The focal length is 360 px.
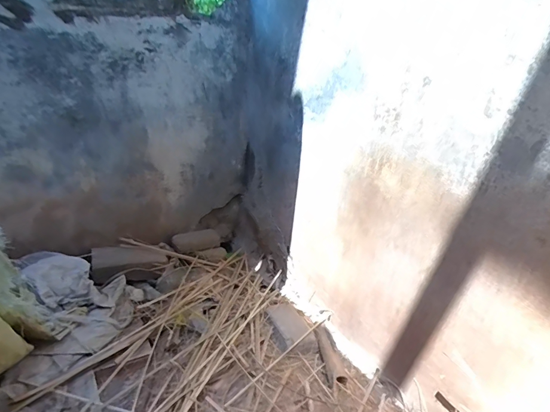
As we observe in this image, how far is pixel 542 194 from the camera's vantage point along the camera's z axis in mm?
643

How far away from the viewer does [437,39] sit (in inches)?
30.08

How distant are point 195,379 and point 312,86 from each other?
95.4 centimetres

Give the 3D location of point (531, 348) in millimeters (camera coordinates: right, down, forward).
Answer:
(507, 281, 713)

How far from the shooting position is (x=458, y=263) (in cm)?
81.8

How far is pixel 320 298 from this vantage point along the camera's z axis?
1335mm

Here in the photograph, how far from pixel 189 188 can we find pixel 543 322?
1285mm

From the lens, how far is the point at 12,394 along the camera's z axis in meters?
0.889

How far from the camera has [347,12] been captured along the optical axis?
3.139 ft

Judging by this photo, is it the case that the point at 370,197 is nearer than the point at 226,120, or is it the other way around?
the point at 370,197

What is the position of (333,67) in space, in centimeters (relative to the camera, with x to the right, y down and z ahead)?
(17.0, -40.0, 104.0)

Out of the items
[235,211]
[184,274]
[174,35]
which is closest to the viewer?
[174,35]

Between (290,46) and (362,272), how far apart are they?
77.6cm

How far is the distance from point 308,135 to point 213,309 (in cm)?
70.8

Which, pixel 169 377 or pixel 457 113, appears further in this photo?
pixel 169 377

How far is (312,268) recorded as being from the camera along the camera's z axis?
136.9 centimetres

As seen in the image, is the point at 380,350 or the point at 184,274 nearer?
the point at 380,350

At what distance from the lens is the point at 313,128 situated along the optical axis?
1183mm

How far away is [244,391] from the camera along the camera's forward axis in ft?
3.411

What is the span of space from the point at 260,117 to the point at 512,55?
0.932 metres

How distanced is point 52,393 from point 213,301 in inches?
21.62

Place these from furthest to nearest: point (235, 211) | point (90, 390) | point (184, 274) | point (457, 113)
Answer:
point (235, 211) > point (184, 274) > point (90, 390) > point (457, 113)

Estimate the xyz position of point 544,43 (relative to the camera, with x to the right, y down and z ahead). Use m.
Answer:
(0.446, -0.270, 0.599)
